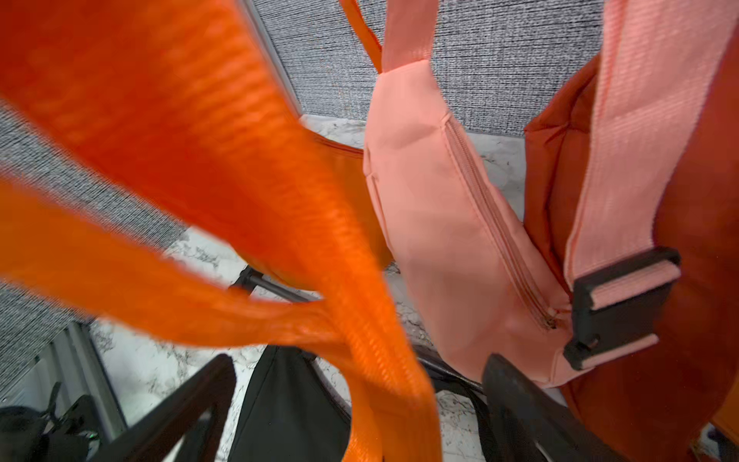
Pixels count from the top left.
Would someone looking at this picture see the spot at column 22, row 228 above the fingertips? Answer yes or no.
yes
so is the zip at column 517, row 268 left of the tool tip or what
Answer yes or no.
no
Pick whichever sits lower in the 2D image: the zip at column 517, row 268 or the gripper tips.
the gripper tips
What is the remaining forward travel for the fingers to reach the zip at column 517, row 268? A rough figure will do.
about 4in
